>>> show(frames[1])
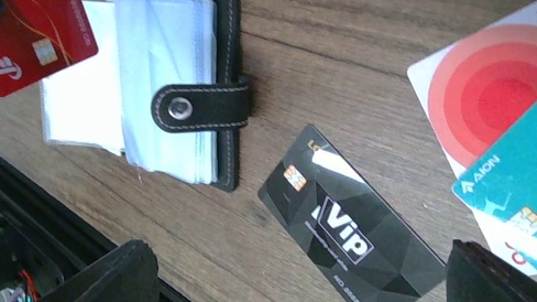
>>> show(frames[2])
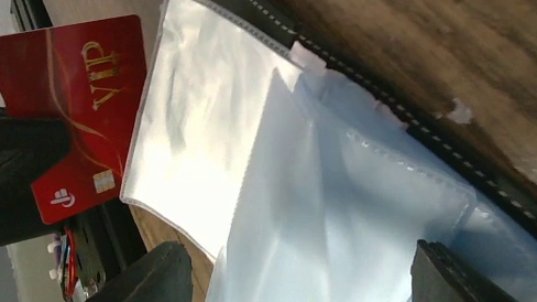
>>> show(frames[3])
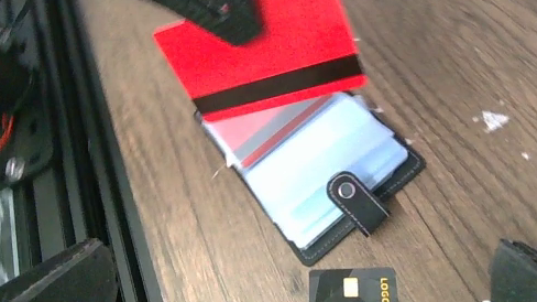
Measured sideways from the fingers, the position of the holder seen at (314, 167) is 0.9 cm to the right.
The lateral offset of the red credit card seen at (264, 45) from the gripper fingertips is 1.6 cm to the left.
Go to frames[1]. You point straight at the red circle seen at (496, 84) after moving 6.7 cm to the right and 1.8 cm up.
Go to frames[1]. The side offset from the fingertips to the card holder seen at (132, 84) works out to 9.5 cm to the left.
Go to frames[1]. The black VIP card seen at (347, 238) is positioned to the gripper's right.
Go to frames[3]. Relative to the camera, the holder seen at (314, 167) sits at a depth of 28.9 cm.
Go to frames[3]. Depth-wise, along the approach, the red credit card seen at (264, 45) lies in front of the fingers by 10.9 cm.
